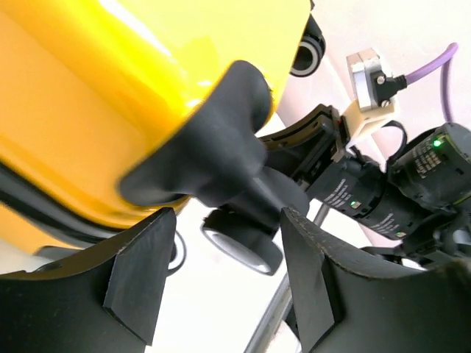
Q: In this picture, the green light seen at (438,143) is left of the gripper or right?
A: right
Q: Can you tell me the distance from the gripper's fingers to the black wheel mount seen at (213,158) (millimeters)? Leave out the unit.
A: 33
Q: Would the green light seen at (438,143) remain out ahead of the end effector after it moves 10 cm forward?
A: No
